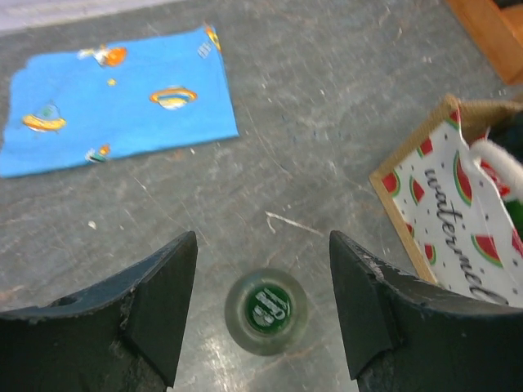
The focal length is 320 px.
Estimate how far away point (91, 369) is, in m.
0.06
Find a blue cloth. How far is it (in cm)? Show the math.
Pixel: (118, 100)
Endpoints: (8, 119), (225, 81)
Size in pixels = sqrt((225 - 8)**2 + (119 - 81)**2) = 220 px
Physical size ~ 28.4 cm
Distance from the camera = focal length * physical size / size in pixels = 320 * 28.4 / 220 = 41.3 cm
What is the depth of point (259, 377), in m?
0.31
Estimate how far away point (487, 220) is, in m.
0.23
